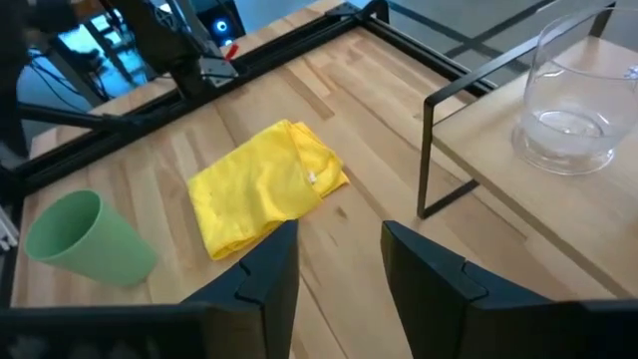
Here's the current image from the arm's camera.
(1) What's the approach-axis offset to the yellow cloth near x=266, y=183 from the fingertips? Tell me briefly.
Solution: 0.335 m or so.
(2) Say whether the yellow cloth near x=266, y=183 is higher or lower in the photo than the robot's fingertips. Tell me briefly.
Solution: The yellow cloth near x=266, y=183 is higher in the photo.
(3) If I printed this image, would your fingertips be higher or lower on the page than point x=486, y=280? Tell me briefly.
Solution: In the image, the fingertips appear higher than point x=486, y=280.
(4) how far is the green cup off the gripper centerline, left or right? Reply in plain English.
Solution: 0.248 m to the left to line up with the green cup.
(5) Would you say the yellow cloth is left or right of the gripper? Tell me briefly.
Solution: Left, no doubt.
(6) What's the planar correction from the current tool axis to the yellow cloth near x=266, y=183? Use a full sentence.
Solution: Move the gripper 0.084 m to the left and 0.114 m down.
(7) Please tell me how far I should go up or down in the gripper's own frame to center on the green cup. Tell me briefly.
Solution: It's 0.116 m down.
